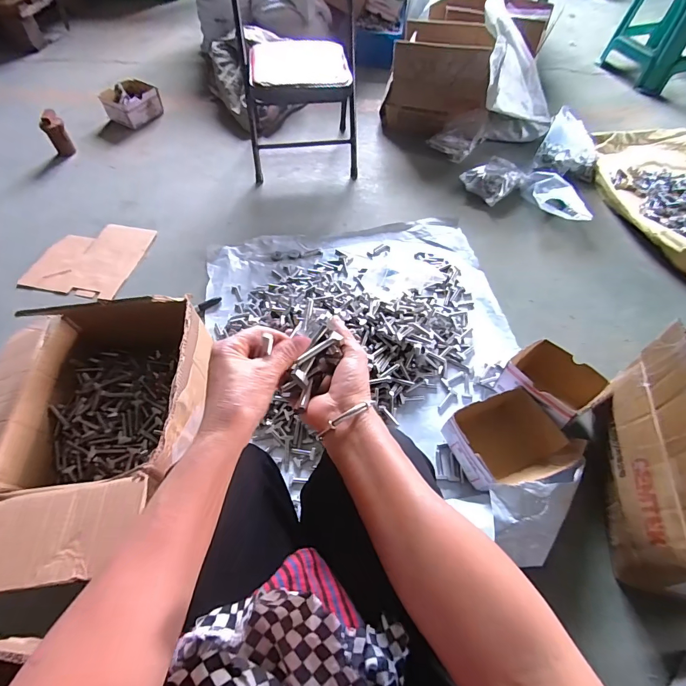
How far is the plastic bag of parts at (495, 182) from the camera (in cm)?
115.3
